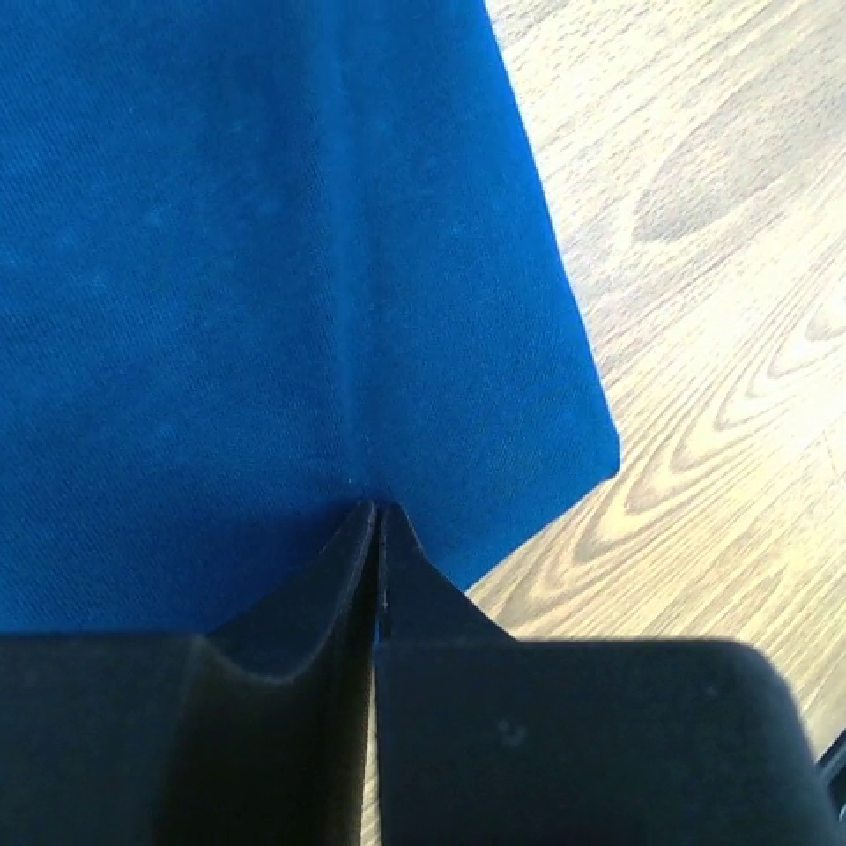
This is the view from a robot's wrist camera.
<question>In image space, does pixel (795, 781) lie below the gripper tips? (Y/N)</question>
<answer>Y.</answer>
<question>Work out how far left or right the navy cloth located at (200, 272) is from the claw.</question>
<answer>Looks like 3cm left.</answer>
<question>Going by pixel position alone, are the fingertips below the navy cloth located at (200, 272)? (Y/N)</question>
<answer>Y.</answer>
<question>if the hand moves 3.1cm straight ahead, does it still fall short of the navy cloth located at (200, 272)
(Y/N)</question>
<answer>N</answer>
